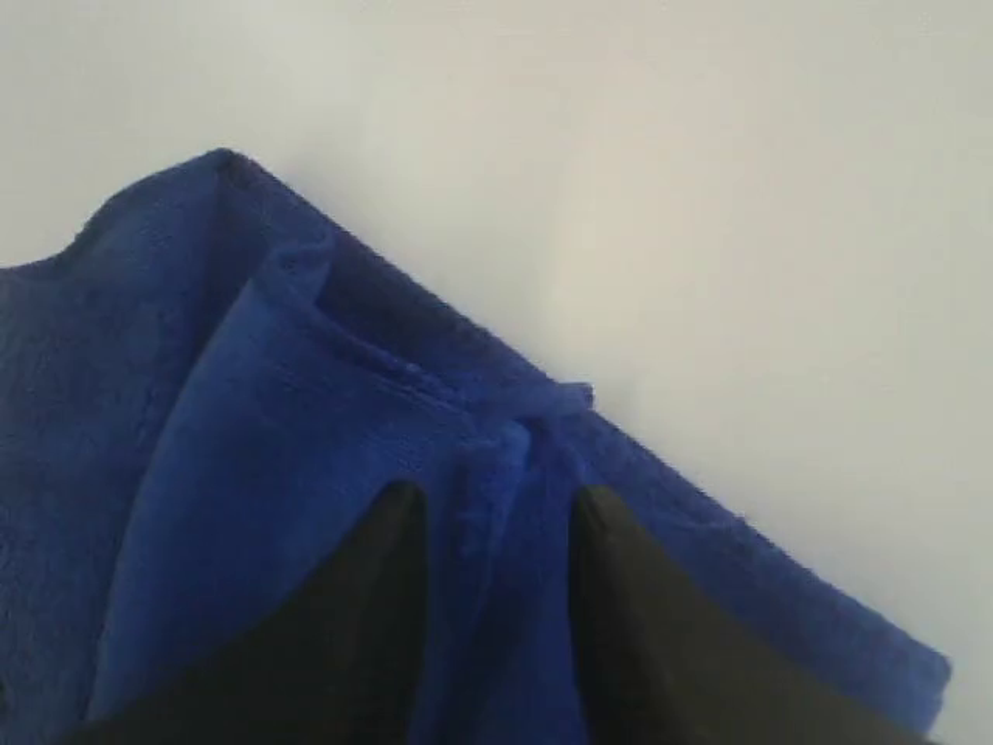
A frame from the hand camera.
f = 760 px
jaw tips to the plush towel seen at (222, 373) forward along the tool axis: 0.028 m
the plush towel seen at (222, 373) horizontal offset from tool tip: Left: 0.049 m
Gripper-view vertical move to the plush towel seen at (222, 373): Up
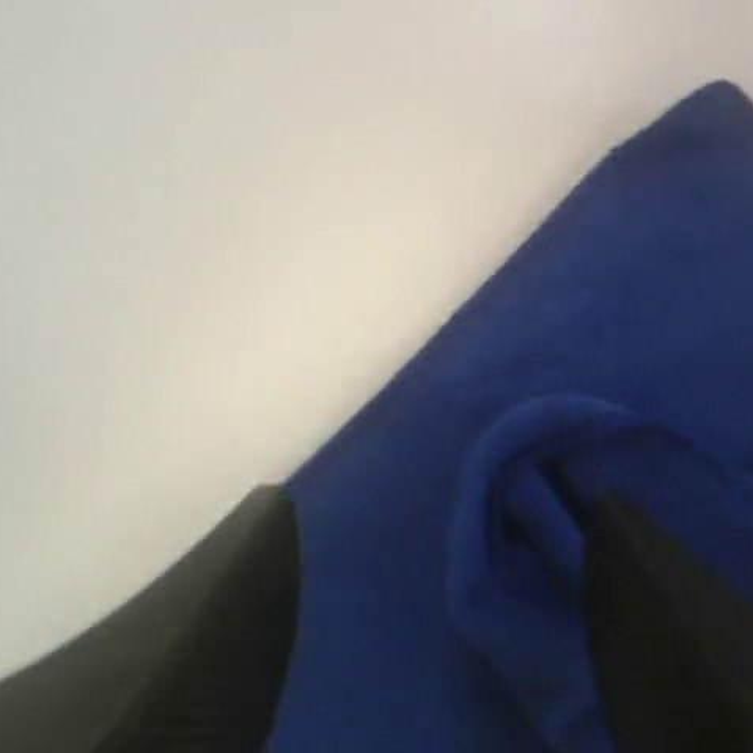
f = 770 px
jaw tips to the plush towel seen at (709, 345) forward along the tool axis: 0.091 m
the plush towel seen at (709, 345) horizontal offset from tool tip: Right: 0.073 m
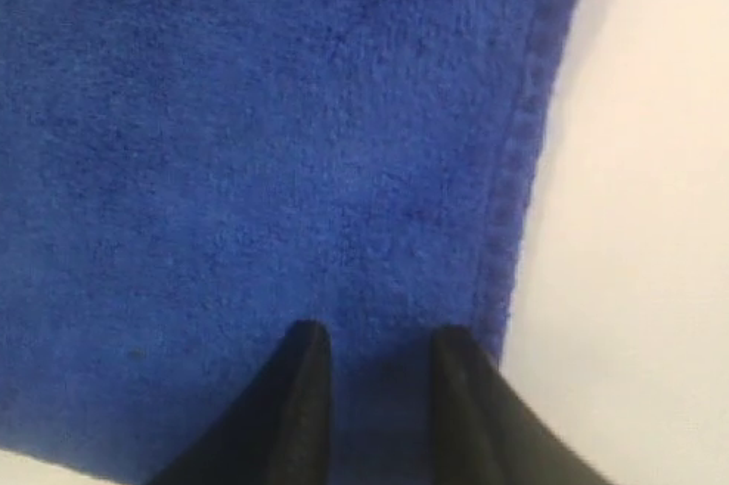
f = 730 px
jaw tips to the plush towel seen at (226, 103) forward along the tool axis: 0.023 m
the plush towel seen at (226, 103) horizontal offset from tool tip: Left: 0.026 m
